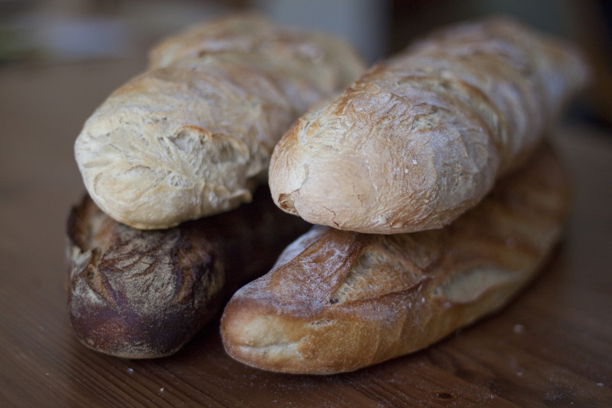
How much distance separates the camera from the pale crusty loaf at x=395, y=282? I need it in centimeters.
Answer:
43.1 centimeters
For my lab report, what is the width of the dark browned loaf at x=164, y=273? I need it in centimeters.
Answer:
8.8 centimeters
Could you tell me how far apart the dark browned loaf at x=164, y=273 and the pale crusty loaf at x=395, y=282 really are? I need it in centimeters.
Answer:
11.5 centimeters
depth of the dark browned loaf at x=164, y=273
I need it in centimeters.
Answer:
42.4 centimeters
